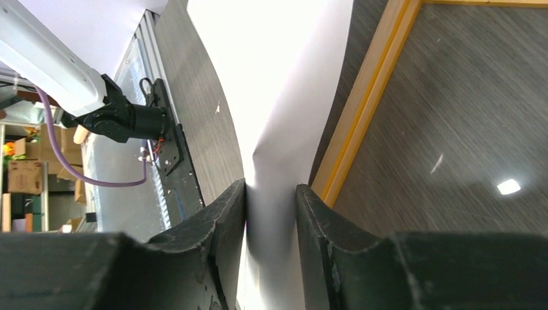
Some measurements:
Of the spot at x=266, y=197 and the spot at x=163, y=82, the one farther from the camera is the spot at x=163, y=82.
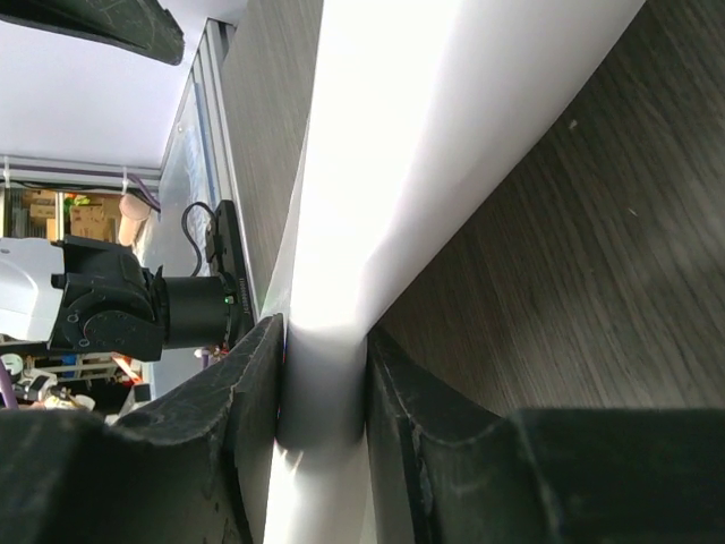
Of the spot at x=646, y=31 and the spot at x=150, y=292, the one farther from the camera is the spot at x=150, y=292.
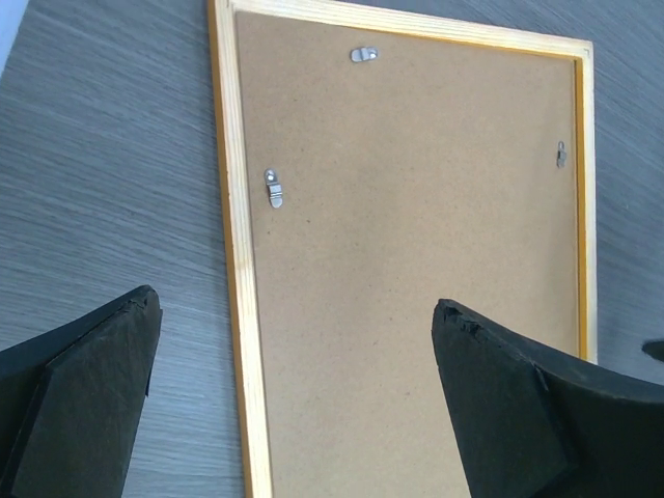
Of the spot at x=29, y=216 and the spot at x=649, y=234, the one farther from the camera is the spot at x=649, y=234.
